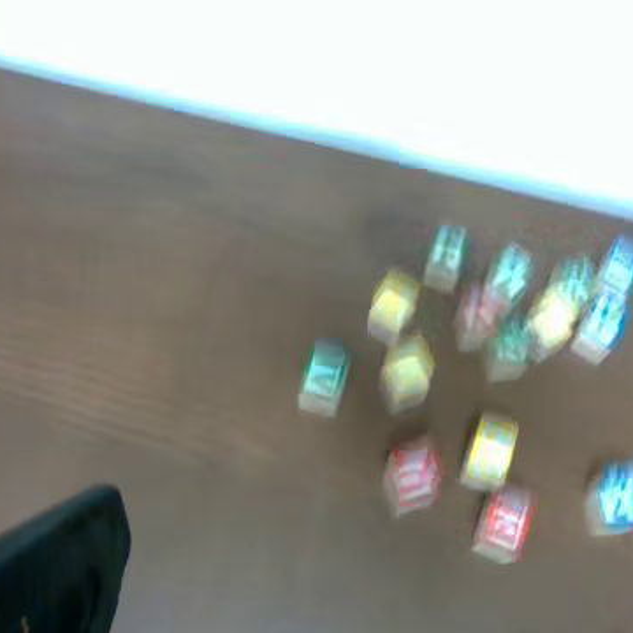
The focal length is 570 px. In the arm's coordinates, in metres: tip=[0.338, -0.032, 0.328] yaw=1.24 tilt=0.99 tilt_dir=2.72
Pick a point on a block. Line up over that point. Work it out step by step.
Block: at (326, 370)
Where the gripper would land: (330, 616)
Offset right in the picture: about -0.017 m
Offset up in the picture: about 0.167 m
Picture right, in the arm's axes = (cos(yaw), sin(yaw)) = (cos(1.24), sin(1.24)) = (0.325, 0.946)
Picture up, in the arm's axes = (-sin(yaw), cos(yaw)) = (-0.946, 0.325)
Move = offset right * picture right + offset up * picture up = -0.017 * (0.325, 0.946) + 0.167 * (-0.946, 0.325) = (-0.164, 0.038) m
New position = tip + move = (0.338, -0.032) + (-0.164, 0.038) = (0.174, 0.006) m
Distance to move = sqrt((-0.164)^2 + 0.038^2) = 0.168 m
Already lined up (within 0.02 m)? 0.168 >= 0.02, so no
